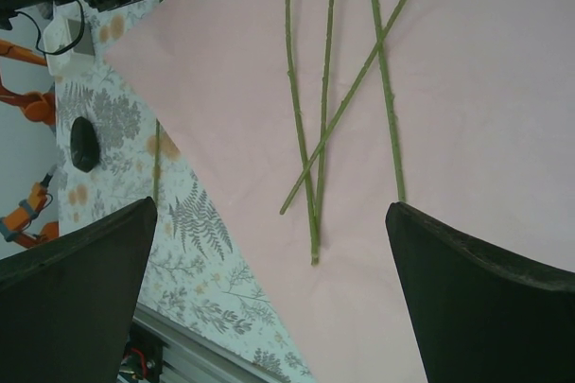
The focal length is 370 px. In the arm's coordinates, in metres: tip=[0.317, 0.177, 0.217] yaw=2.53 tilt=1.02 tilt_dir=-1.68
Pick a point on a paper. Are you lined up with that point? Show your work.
Paper: at (481, 42)
Going straight down, the gripper lands at: (425, 179)
Offset right in the picture: about 0.041 m
Offset up in the picture: about 0.106 m
Picture right, in the arm's axes = (cos(yaw), sin(yaw)) = (cos(2.53), sin(2.53)) = (-0.819, 0.574)
Picture up, in the arm's axes = (-sin(yaw), cos(yaw)) = (-0.574, -0.819)
Move = offset right * picture right + offset up * picture up = 0.041 * (-0.819, 0.574) + 0.106 * (-0.574, -0.819) = (-0.094, -0.063) m
Goal = tip + move = (0.317, 0.177) + (-0.094, -0.063) = (0.223, 0.114) m
Length of the move = sqrt((-0.094)^2 + (-0.063)^2) = 0.113 m
Lined up (within 0.02 m)? 0.113 >= 0.02, so no
